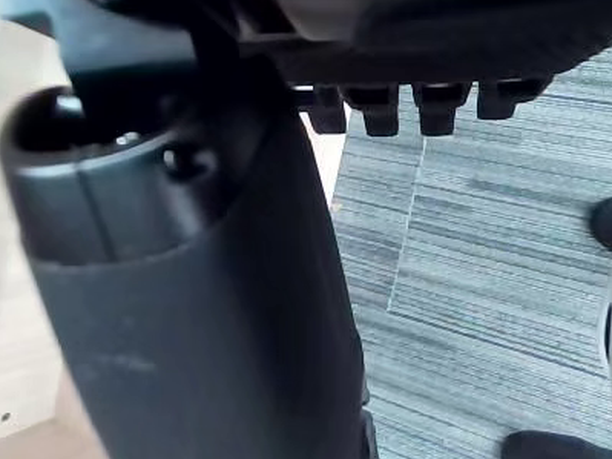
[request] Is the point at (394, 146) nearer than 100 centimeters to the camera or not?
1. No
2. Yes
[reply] 2.
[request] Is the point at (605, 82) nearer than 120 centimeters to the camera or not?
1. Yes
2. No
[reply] 1.
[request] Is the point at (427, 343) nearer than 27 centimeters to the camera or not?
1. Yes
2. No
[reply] 2.
